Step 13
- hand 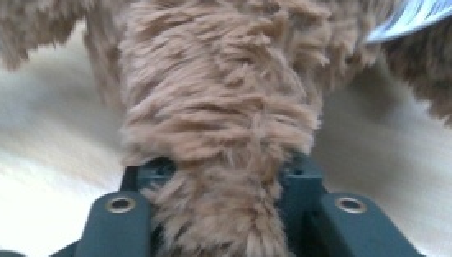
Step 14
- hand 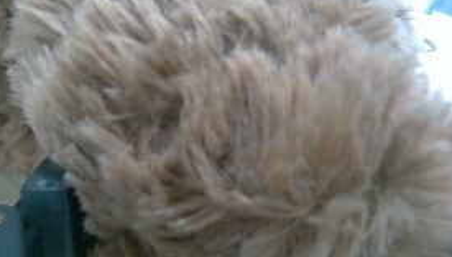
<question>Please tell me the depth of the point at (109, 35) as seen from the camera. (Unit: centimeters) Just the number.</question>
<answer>6.9</answer>
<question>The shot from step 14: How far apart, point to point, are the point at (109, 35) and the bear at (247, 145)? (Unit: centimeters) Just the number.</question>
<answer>3.5</answer>
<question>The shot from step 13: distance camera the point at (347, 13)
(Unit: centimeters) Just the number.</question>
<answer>9.0</answer>
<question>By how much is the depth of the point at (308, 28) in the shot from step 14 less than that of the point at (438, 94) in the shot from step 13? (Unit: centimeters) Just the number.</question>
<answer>6.0</answer>
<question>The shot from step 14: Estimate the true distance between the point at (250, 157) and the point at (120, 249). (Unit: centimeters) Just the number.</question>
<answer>3.3</answer>
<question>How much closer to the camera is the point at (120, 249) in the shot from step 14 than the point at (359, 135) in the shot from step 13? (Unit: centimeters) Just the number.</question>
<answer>10.1</answer>
